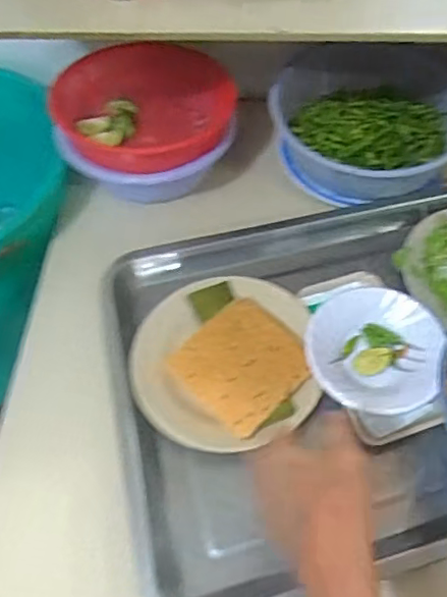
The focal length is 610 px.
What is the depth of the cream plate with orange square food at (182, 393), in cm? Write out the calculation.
Edge pixels: (130, 389), (320, 389)
Real span ≈ 16.9 cm
Span in the image = 320 − 130 = 190 px
Distance = focal length × real span ÷ span in the image = 610 × 16.9 ÷ 190 = 54.3 cm
